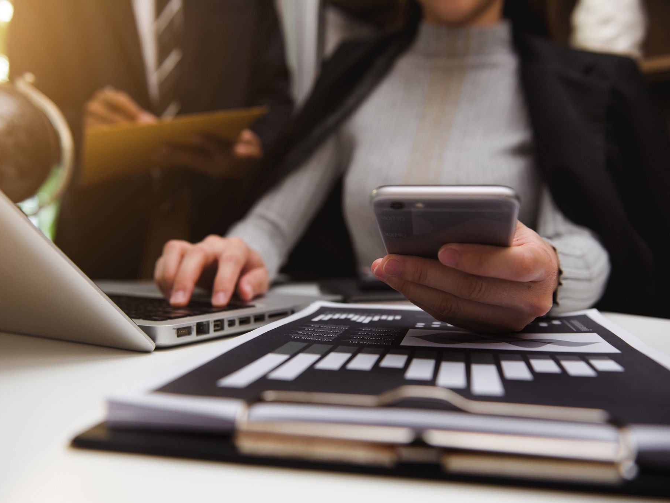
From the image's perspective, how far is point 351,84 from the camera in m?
0.94

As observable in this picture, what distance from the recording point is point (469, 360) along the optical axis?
27 centimetres

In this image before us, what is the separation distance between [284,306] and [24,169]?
0.66 metres

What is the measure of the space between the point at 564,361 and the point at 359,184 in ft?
2.01

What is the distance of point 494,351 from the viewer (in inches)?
11.7

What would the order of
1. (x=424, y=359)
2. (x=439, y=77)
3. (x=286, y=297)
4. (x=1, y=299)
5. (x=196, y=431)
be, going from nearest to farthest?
(x=196, y=431) < (x=424, y=359) < (x=1, y=299) < (x=286, y=297) < (x=439, y=77)

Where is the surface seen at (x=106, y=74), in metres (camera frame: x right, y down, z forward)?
(-0.60, -0.46, 1.22)

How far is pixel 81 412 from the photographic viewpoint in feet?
0.80

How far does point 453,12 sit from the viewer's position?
0.87 meters

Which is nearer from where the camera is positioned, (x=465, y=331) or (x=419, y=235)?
(x=419, y=235)

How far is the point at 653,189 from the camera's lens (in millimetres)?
784

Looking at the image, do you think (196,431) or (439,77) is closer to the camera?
(196,431)

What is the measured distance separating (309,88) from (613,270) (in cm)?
120

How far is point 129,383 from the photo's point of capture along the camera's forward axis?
0.95 feet

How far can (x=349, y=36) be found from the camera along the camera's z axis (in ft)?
4.90

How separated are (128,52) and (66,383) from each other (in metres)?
1.17

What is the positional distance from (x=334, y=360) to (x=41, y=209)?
0.88m

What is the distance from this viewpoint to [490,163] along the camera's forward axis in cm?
77

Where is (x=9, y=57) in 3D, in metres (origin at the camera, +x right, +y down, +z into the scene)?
(-0.87, -0.52, 1.24)

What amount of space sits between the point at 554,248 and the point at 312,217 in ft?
1.87

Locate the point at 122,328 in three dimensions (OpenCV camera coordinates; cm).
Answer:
(-15, 5, 33)

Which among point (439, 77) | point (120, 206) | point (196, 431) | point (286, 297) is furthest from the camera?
point (120, 206)

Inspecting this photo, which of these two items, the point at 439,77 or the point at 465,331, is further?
the point at 439,77
